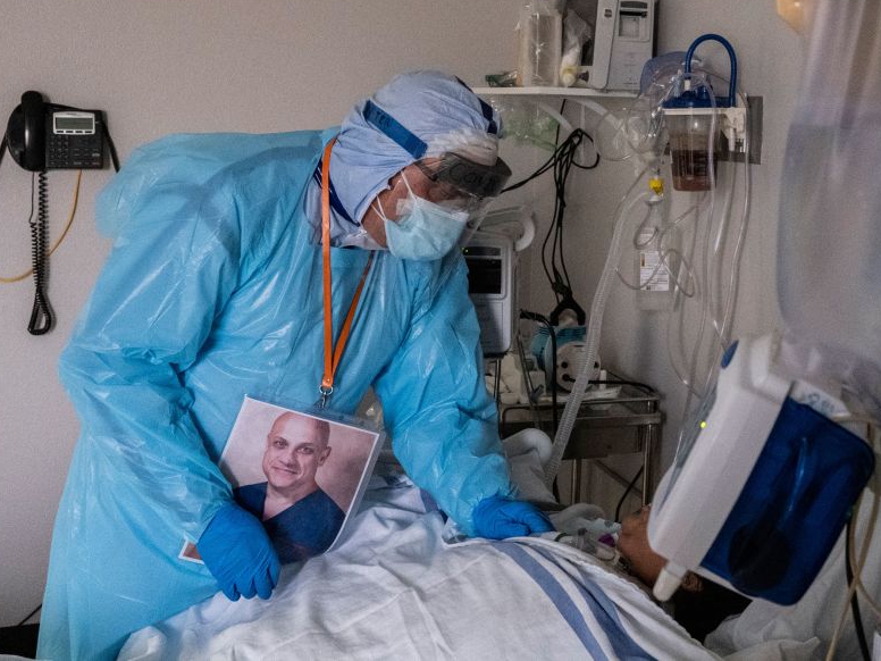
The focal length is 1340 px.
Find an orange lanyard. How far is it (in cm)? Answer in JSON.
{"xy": [353, 304], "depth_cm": 202.6}
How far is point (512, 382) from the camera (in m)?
2.584
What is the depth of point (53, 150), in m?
2.706
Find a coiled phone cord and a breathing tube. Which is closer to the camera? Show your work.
Coiled phone cord: at (40, 257), depth: about 272.9 cm
Breathing tube: at (592, 343), depth: about 235.6 cm
Depths: 235.6 < 272.9
Closer to the camera: breathing tube
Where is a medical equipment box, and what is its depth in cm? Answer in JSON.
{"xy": [756, 483], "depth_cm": 119.9}
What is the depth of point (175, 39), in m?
2.820
